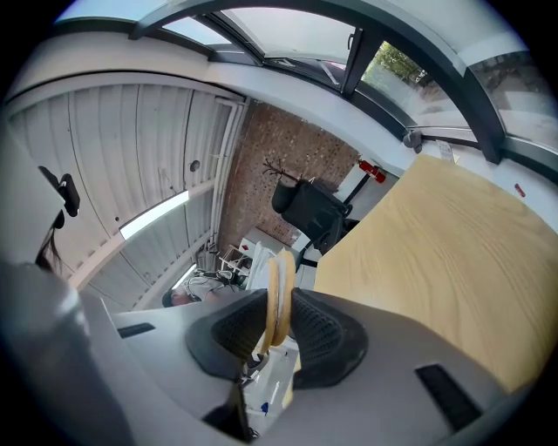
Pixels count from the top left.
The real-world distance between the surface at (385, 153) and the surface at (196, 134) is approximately 2.61 m.
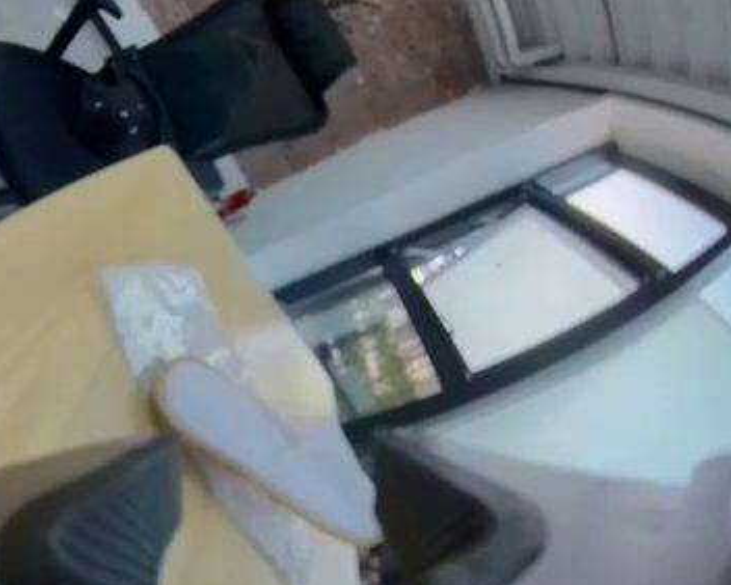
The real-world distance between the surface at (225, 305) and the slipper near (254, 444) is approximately 0.19 m.
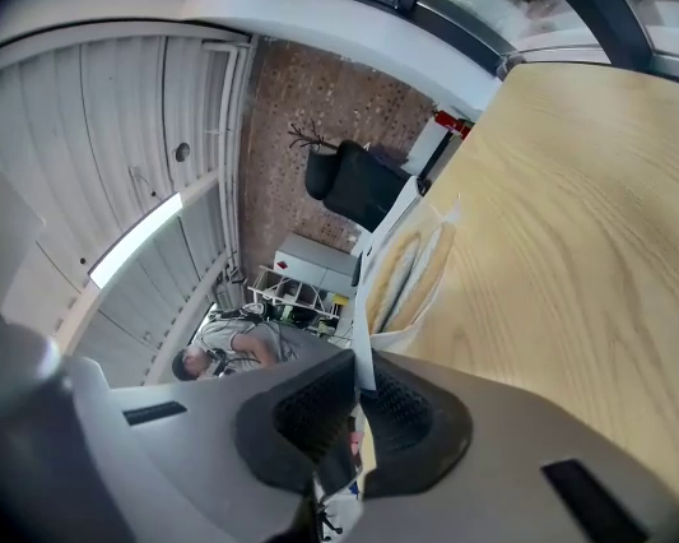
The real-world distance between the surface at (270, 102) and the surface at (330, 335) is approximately 4.01 m.
